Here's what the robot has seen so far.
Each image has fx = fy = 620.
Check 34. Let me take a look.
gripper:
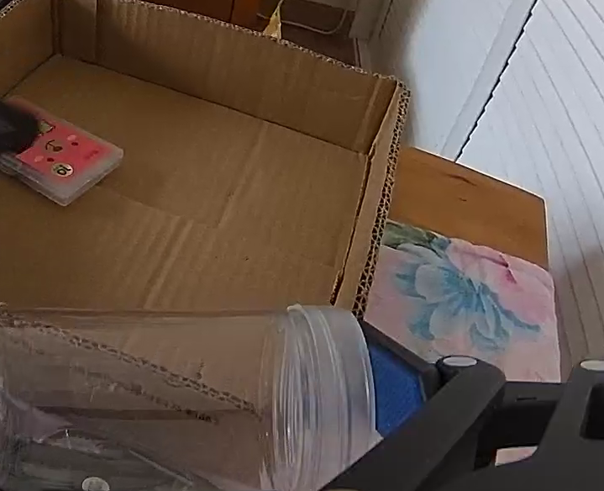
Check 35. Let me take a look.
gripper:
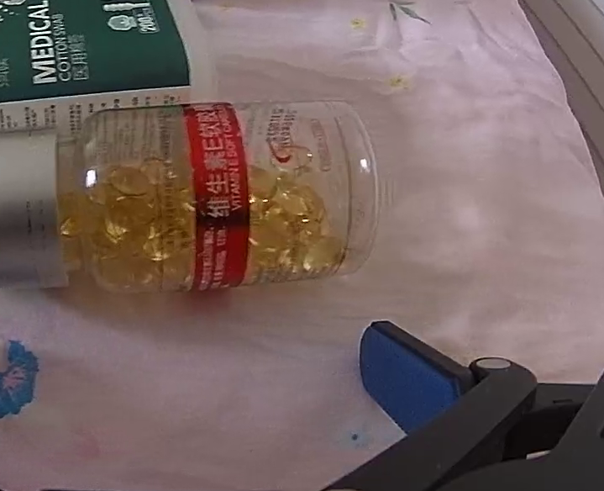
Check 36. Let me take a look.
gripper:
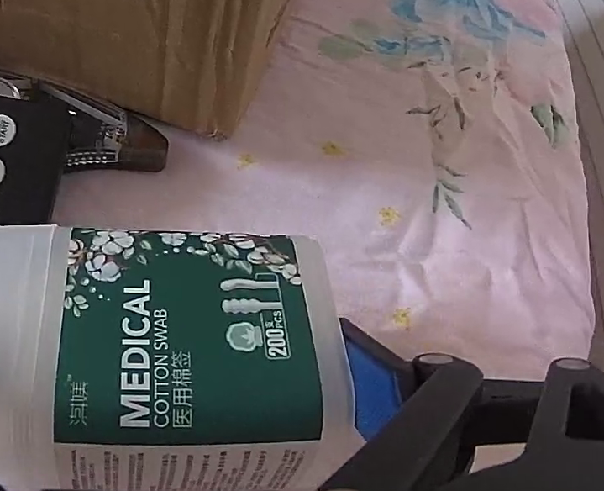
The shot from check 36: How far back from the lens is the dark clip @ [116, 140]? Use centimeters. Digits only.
20.4
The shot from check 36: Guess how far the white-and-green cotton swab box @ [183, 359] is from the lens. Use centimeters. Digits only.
11.6
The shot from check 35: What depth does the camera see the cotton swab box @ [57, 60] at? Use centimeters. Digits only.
14.6
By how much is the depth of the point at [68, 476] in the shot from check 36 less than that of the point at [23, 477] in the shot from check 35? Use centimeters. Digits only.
2.2
